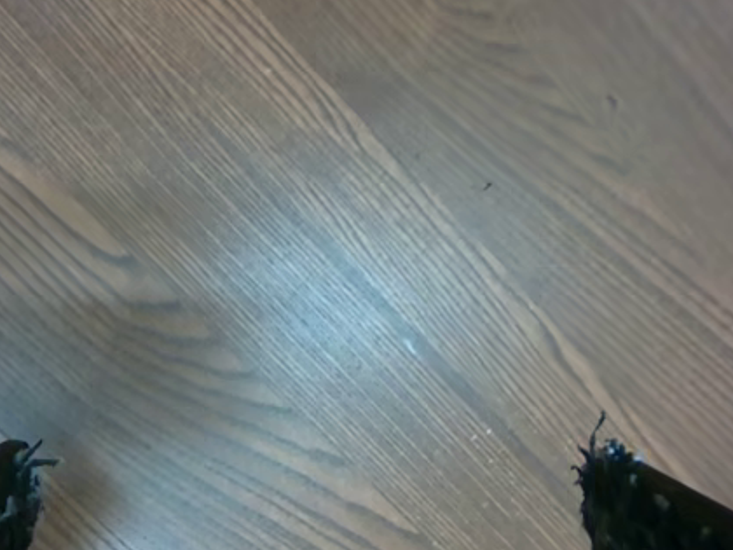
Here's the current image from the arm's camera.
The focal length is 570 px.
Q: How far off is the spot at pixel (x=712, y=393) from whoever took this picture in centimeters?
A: 43.5 centimeters
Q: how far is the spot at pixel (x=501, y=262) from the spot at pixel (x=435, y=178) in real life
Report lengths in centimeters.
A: 7.2 centimeters
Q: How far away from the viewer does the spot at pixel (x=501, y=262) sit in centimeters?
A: 38.9 centimeters
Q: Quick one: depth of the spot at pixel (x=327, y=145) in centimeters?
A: 35.6 centimeters
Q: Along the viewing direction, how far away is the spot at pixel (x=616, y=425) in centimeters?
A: 41.2 centimeters
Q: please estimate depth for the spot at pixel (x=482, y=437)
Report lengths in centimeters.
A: 38.2 centimeters
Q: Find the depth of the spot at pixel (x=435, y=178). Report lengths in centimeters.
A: 37.7 centimeters
